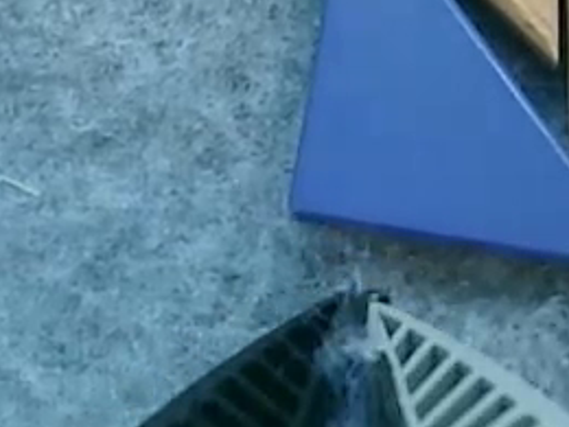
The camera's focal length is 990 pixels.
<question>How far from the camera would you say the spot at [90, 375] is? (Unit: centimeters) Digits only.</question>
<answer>13.9</answer>
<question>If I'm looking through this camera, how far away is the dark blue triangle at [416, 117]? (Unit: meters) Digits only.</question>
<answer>0.123</answer>
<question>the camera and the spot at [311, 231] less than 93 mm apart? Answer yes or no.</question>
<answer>No</answer>
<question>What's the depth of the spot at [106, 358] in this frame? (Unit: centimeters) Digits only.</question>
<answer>13.9</answer>
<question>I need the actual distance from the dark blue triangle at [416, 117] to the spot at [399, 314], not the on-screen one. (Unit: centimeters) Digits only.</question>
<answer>2.5</answer>
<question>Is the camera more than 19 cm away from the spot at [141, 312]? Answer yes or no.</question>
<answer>No</answer>
